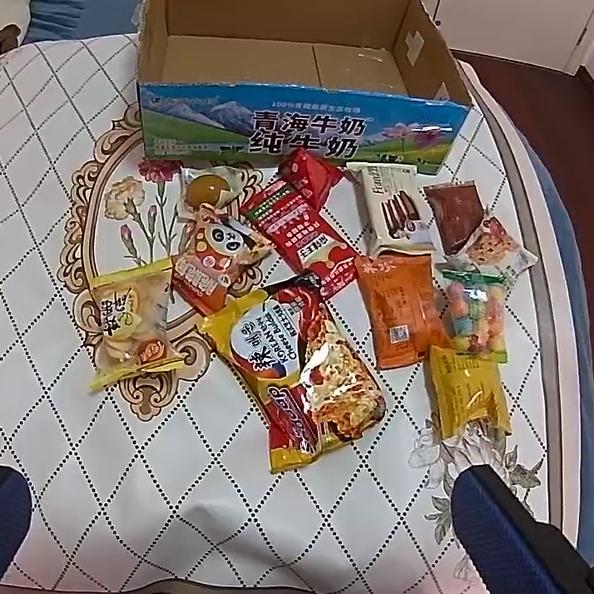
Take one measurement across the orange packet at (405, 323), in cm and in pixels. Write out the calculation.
True size ≈ 10.9 cm
Edges: (391, 253), (414, 364)
Size in the image = √((414 - 391)² + (364 - 253)²) = 113 px
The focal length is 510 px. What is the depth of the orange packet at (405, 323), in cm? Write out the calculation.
Depth = focal length × true size / size in the image = 510 × 10.9 / 113 = 49.2 cm
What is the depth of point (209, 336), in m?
0.460
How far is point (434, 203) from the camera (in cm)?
49.9
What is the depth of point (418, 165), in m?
0.510
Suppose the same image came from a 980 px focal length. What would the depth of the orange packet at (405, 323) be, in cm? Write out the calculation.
Depth = focal length × true size / size in the image = 980 × 10.9 / 113 = 94.5 cm
